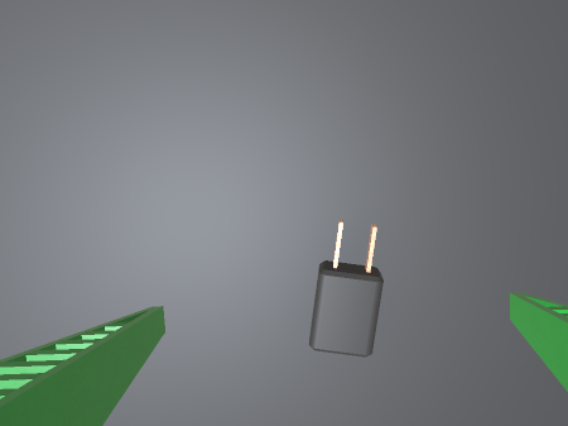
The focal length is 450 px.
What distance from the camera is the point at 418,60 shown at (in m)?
0.167

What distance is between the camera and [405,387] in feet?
0.617

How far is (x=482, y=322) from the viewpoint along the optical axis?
180mm

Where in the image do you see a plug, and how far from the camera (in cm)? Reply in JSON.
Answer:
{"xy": [346, 304], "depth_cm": 16.8}

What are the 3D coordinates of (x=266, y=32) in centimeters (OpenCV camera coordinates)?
(-0.6, -6.8, 17.1)

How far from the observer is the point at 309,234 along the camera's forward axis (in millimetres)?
182

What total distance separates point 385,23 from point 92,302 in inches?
6.33

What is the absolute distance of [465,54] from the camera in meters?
0.165

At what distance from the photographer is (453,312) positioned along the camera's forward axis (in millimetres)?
181

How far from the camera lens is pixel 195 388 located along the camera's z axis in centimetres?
19.7

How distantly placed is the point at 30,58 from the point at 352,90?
0.405 ft

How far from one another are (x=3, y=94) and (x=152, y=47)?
61mm

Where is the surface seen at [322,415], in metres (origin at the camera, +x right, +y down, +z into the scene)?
(0.017, 0.085, 0.194)

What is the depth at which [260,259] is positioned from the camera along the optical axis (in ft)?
0.609

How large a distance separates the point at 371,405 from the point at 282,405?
0.124 ft
